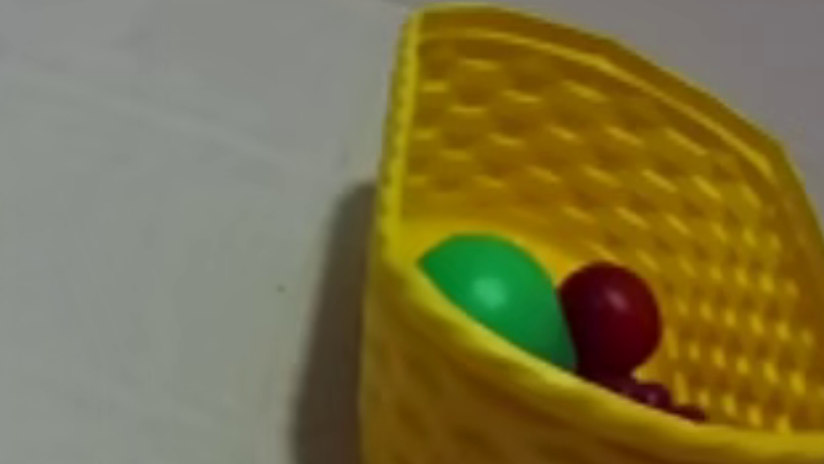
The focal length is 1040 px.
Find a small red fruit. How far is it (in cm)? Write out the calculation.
Pixel: (610, 311)
Opposite edges: (598, 262), (627, 375)
Span in pixels = sqrt((627 - 598)^2 + (375 - 262)^2) = 117 px
Actual span: about 4.4 cm
Distance = focal length * actual span / span in pixels = 1040 * 4.4 / 117 = 39.1 cm
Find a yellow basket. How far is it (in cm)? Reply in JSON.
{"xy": [560, 149], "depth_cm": 42.6}
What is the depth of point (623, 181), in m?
0.426
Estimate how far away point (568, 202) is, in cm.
44.0
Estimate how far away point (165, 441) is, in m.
0.335
